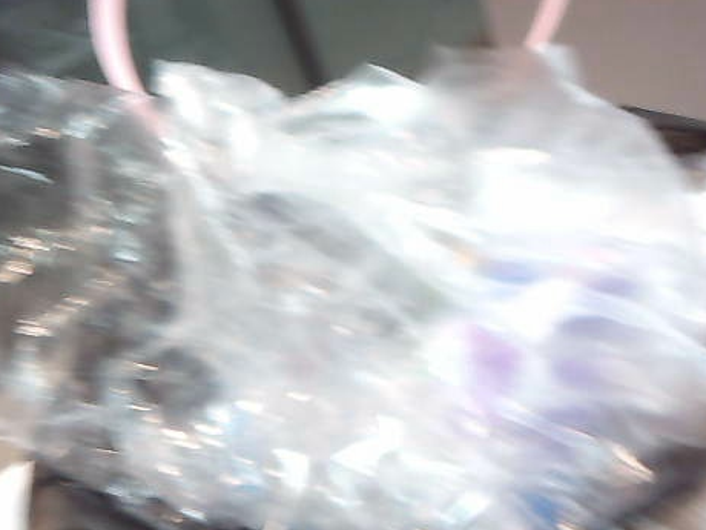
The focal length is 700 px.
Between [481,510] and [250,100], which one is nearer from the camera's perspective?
[481,510]

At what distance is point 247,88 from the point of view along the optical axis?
0.185m

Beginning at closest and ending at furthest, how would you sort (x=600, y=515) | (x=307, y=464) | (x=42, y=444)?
(x=600, y=515) < (x=307, y=464) < (x=42, y=444)

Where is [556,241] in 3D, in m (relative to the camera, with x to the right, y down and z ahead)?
(0.042, -0.005, 0.145)

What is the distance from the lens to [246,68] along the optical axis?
2.919m

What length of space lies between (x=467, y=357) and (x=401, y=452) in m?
0.026

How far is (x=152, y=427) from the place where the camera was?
18.8 cm

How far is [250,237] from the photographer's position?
174 mm

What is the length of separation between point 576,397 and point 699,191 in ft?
0.312

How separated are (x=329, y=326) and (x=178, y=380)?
0.050m

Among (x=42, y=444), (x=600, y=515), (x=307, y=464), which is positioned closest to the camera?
(x=600, y=515)

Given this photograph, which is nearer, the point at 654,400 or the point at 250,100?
the point at 654,400

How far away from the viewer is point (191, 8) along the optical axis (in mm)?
2780

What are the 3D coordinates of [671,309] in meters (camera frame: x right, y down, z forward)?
(0.069, 0.010, 0.150)

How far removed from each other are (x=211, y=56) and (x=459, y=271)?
2.886 metres

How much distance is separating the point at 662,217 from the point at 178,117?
0.395 ft

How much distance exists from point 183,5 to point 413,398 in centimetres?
289.1

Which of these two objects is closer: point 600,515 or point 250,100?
point 600,515

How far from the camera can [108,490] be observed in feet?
0.641

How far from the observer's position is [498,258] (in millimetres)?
146

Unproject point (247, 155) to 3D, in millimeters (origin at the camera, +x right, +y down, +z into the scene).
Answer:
(-26, -27, 175)

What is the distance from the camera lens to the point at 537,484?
14.7 centimetres

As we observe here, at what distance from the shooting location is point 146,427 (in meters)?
0.188
